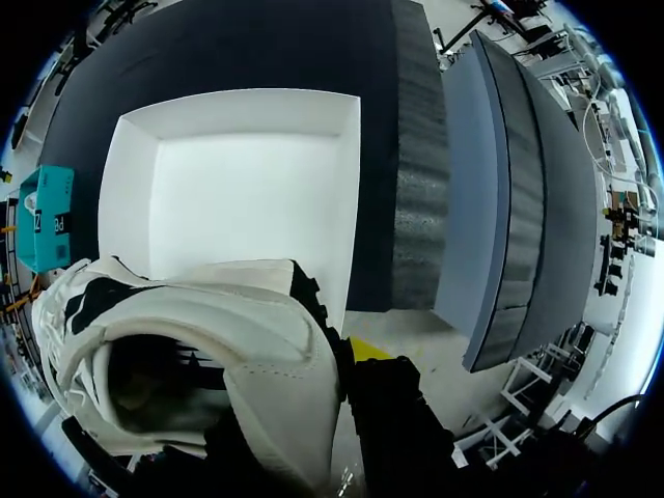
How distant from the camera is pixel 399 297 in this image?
0.421 meters

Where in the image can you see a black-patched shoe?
(260,343)

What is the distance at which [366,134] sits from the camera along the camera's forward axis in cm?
36.2

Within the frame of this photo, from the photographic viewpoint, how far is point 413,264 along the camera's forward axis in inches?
16.29

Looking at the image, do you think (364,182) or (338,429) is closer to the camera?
(364,182)

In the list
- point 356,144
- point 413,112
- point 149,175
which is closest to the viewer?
point 356,144

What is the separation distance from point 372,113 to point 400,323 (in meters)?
1.269

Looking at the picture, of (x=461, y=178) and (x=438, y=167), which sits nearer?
(x=438, y=167)

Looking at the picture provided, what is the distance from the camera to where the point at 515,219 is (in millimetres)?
449

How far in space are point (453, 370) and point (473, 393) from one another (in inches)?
28.09

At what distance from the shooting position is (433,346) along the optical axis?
140.8cm

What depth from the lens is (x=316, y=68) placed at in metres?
0.327

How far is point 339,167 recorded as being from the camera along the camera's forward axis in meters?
0.347

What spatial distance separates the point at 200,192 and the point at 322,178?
22.2cm

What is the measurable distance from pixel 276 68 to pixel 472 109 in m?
0.624

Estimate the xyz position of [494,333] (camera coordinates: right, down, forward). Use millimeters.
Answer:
(503, 243, 500)

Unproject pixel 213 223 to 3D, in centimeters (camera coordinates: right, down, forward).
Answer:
(-20.7, -5.5, 34.6)

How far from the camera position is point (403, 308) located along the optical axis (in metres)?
0.426
